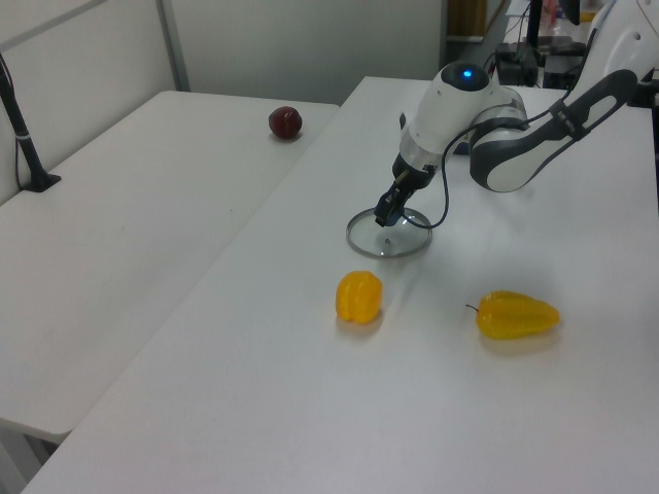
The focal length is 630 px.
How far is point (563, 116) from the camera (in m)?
0.870
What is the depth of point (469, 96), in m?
0.920
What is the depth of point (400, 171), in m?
1.081
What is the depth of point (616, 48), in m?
0.832
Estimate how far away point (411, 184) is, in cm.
108.6
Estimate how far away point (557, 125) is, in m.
0.877
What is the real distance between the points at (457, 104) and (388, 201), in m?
0.231
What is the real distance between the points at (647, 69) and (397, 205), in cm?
45.3
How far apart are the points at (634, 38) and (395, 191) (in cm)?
44.0
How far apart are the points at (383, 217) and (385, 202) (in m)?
0.045
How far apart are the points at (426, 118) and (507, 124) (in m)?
0.120
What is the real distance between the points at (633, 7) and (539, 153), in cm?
22.0
